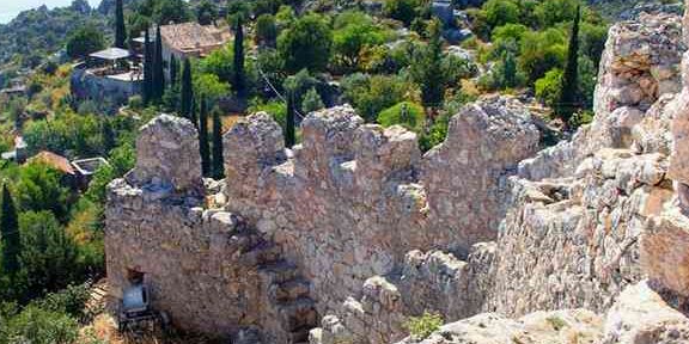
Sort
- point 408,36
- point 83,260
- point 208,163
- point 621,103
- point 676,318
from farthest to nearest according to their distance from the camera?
1. point 408,36
2. point 208,163
3. point 83,260
4. point 621,103
5. point 676,318

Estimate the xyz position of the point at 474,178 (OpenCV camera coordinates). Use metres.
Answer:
(1.20, 0.06, 8.69)

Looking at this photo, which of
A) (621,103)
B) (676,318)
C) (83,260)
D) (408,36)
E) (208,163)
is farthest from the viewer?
(408,36)

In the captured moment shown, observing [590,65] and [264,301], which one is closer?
[264,301]

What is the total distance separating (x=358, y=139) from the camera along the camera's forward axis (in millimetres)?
10157

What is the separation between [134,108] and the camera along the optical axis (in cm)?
5371

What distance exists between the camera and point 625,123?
6.96m

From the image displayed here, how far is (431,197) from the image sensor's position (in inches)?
365

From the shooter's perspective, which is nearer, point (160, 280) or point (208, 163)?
point (160, 280)

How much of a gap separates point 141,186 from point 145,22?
189ft

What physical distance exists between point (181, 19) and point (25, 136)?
22883 millimetres

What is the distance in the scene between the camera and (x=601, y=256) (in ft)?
17.9

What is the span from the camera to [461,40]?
5644 centimetres

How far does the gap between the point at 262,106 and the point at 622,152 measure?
41189mm

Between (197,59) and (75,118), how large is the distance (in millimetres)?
8770

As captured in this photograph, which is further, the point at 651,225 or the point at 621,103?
the point at 621,103

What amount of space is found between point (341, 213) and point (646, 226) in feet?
20.5

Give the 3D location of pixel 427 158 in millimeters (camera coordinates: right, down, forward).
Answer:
(812, -134, 9178)

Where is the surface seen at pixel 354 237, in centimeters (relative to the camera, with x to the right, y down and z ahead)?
(11, 74, 1051)

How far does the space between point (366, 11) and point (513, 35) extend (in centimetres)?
1723

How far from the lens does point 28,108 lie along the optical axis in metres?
68.8

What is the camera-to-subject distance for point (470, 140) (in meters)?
8.68

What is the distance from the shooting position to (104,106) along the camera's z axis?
5706cm
